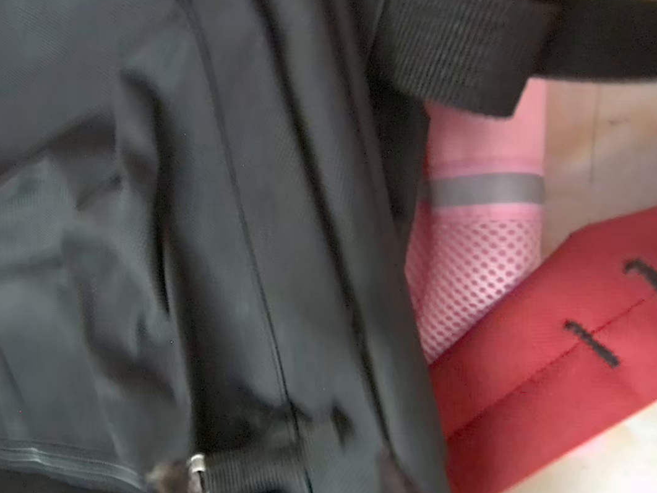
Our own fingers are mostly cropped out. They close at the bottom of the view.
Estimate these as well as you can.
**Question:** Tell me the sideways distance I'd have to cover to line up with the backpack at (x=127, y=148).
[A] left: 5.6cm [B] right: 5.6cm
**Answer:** A

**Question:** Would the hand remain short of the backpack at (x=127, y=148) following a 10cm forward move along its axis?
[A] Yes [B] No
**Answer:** B

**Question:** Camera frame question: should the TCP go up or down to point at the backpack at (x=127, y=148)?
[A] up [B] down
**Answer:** A

